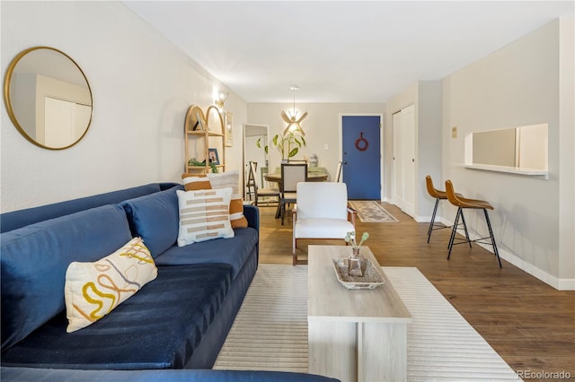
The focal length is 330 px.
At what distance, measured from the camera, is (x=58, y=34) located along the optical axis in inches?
73.7

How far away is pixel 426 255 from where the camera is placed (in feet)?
11.6

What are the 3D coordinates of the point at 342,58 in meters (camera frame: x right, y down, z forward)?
(0.66, -1.59, 3.92)

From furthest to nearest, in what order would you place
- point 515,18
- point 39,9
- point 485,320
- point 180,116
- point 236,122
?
point 236,122 > point 180,116 > point 515,18 > point 485,320 > point 39,9

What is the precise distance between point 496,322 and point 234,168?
16.2 feet

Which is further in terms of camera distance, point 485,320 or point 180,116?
point 180,116

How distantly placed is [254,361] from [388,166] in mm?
6225

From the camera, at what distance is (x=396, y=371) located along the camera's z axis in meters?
1.40

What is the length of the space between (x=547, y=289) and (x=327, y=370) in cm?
227

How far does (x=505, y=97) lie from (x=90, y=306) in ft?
12.9

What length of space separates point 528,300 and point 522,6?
7.36 feet

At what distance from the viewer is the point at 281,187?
5.02 meters

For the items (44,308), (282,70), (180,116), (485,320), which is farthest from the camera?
(282,70)

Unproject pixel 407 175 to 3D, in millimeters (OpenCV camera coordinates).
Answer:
(2182, -286, 5941)

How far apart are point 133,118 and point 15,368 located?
2.13 m

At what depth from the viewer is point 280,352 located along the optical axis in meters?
1.80

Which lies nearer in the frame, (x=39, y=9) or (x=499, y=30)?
(x=39, y=9)

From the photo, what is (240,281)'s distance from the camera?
2.24 meters

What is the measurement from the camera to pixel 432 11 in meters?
2.62

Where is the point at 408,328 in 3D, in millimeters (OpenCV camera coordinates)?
(758, 865, 2049)

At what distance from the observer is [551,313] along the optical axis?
223cm

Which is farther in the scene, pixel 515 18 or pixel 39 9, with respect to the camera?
pixel 515 18

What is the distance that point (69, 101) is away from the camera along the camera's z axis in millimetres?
1947
